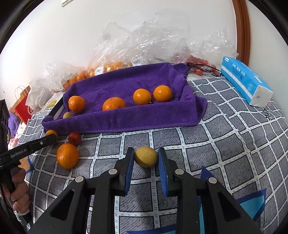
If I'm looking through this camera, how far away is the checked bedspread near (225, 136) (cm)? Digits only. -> 12.7
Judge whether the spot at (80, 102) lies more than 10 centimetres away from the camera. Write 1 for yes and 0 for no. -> 1
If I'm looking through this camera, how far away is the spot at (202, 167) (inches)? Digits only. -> 4.4
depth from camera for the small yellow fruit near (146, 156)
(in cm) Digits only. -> 10.7
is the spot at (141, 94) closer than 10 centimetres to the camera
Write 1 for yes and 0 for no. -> 0
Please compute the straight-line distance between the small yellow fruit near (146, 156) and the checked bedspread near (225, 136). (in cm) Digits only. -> 11.4
